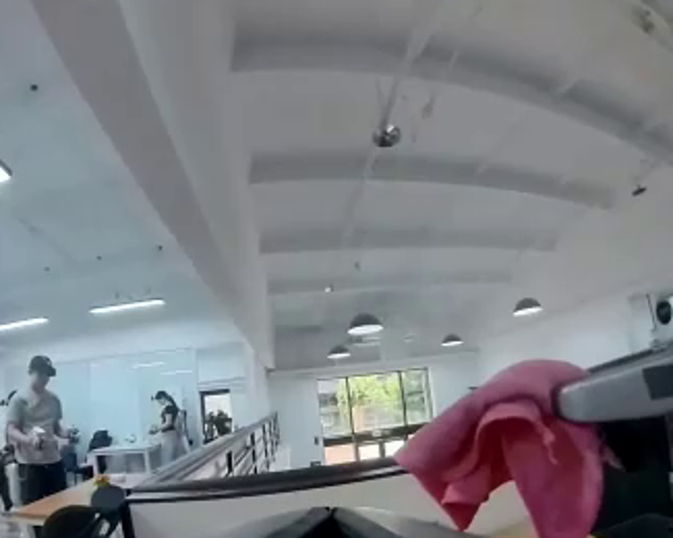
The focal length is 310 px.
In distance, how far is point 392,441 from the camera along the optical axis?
17.406 feet

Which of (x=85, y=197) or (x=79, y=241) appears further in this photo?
(x=79, y=241)

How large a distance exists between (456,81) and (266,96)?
1616mm

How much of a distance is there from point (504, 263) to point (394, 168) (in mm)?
3852

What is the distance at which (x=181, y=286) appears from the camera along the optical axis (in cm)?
521.8

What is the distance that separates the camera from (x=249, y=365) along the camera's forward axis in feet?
16.815

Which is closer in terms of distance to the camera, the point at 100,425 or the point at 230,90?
the point at 230,90

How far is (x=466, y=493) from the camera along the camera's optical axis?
0.460 feet

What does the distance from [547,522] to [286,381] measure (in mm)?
6025

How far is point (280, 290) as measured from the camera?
583.1cm

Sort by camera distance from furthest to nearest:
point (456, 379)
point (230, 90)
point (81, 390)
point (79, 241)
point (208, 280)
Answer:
1. point (456, 379)
2. point (81, 390)
3. point (79, 241)
4. point (230, 90)
5. point (208, 280)

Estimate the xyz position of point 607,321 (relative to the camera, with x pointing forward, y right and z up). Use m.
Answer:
(4.854, 5.160, -0.673)

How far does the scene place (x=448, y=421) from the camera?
6.18 inches

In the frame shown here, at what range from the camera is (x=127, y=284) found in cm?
467.8

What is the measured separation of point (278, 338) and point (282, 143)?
3902 mm

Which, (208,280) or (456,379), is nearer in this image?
(208,280)

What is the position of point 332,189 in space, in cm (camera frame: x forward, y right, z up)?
(407.8, -5.1, 101.3)

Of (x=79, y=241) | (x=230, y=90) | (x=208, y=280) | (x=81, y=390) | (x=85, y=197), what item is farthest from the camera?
(x=81, y=390)

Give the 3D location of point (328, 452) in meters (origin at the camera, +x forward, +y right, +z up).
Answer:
(5.110, -0.159, -3.377)

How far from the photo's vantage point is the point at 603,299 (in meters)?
5.151

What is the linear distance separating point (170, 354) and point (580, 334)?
7.849m

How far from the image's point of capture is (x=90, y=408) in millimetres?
4140

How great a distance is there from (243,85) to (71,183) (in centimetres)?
212.4
